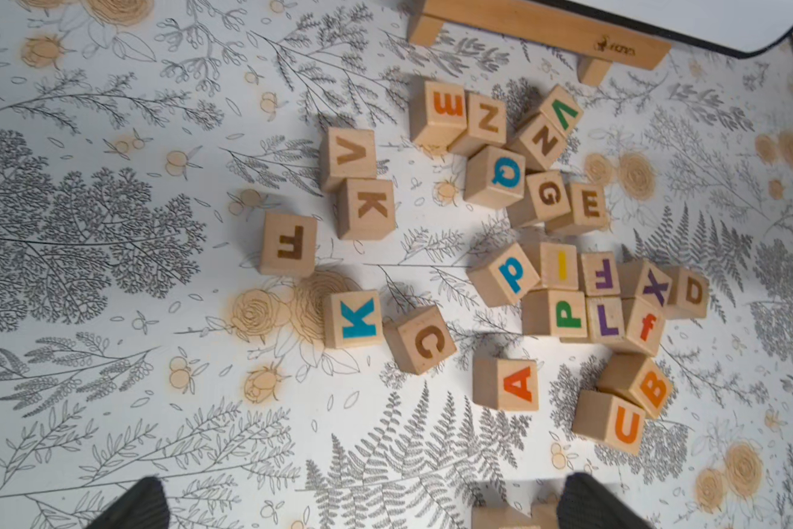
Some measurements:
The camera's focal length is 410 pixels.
To check whether a tray fits between them, you run a ruler from the plain-wood letter block near (290, 232) toward the cube near (495, 167). Which way in the picture does it point, left or right?
Right.
Shifting the plain-wood letter block near (290, 232) which way, left or right in the camera view, would widen the horizontal gap between it and the cube near (495, 167)?
Left.
